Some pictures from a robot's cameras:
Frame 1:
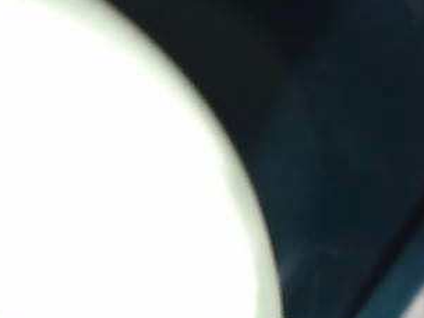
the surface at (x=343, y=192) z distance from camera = 14.9 centimeters.
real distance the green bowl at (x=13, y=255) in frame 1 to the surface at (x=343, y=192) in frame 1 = 8.3 centimeters.
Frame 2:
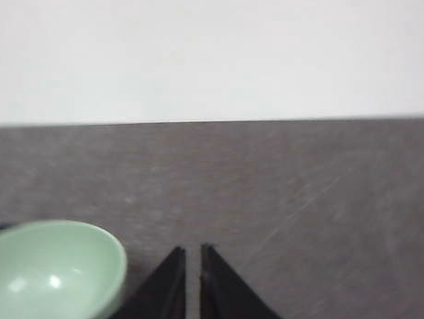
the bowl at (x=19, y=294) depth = 34.0 centimeters.
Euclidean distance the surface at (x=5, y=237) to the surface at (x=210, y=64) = 46.0 centimeters.
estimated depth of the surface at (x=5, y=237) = 33.4 centimeters.
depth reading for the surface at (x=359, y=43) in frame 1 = 14.1 centimeters.
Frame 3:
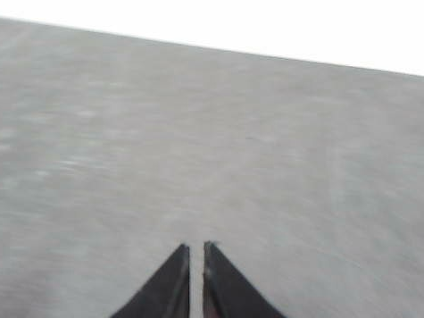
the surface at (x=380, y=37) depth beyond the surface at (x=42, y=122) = 26.4 centimeters.
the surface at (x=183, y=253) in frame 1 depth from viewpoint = 14.5 centimeters.
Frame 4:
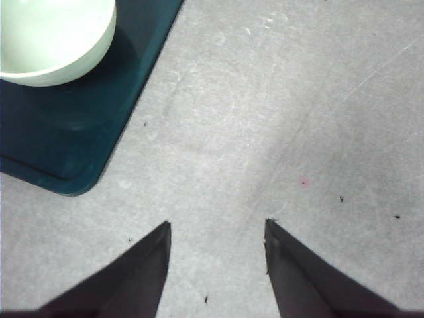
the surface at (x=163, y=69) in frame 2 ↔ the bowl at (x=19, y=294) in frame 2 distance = 45.8 centimeters.
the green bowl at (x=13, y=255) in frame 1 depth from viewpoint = 15.9 centimeters.
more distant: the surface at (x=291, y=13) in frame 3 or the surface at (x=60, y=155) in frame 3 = The surface at (x=291, y=13) in frame 3.
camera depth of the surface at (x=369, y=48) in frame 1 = 14.1 centimeters.
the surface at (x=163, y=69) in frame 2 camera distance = 70.4 centimeters.
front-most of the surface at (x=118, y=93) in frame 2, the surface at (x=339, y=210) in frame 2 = The surface at (x=339, y=210) in frame 2.
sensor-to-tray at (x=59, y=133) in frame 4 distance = 27.5 centimeters.
